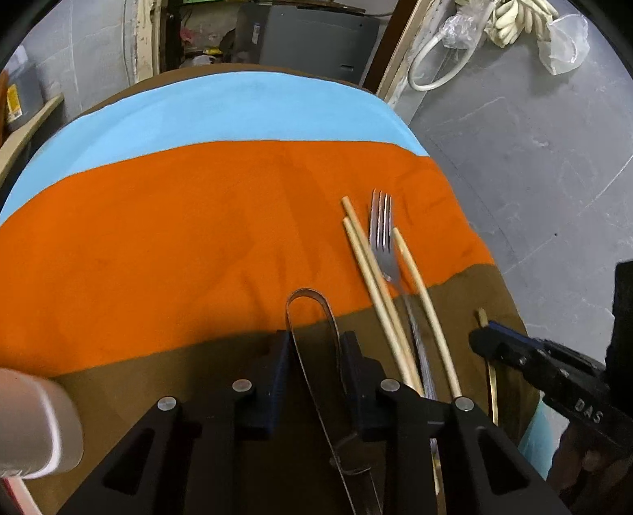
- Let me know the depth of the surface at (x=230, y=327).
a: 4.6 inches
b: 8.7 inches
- a
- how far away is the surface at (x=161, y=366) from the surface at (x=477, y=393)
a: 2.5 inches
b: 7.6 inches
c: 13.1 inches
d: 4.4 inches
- b
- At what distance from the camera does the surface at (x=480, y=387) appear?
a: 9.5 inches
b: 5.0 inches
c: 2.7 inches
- b
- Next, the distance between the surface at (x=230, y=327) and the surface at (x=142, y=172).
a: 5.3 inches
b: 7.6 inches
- a
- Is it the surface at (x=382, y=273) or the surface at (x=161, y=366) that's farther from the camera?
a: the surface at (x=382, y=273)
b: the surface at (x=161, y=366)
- a
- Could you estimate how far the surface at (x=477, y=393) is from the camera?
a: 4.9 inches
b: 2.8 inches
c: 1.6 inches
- a
